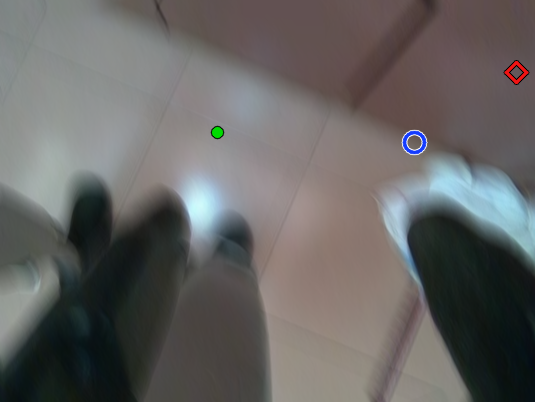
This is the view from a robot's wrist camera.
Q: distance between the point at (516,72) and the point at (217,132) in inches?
18.4
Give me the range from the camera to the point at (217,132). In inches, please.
25.8
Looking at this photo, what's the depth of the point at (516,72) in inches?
14.0
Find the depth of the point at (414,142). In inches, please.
25.8
